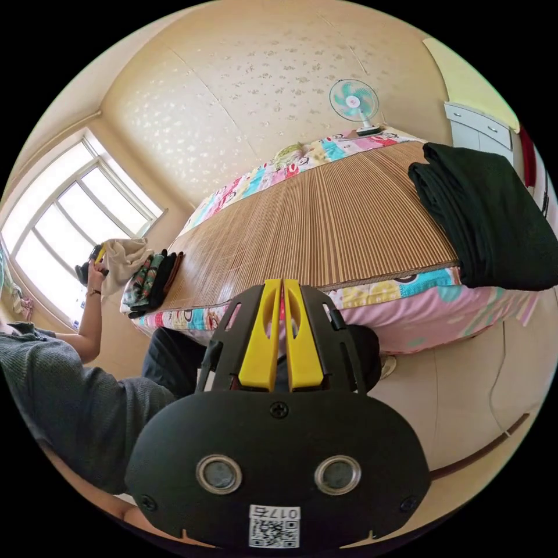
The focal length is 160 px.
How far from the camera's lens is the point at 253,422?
42 millimetres

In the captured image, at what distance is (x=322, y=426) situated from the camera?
4.0 cm

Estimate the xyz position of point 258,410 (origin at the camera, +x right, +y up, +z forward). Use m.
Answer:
(-0.007, -0.041, 0.045)

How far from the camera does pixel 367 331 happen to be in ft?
1.124

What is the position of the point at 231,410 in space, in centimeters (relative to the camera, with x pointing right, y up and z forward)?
(-1.6, -4.2, 4.4)

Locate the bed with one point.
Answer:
(325, 215)

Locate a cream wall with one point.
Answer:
[244,87]

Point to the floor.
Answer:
(464, 395)

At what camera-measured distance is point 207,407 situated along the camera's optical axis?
44mm

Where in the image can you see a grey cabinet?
[479, 131]

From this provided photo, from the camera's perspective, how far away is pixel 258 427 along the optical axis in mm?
40

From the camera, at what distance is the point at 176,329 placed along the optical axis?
70.4 centimetres

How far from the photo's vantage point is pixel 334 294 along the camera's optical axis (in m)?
0.381

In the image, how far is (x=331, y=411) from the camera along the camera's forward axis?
44 millimetres

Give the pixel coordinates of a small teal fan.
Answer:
(354,102)

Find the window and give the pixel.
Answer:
(70, 226)
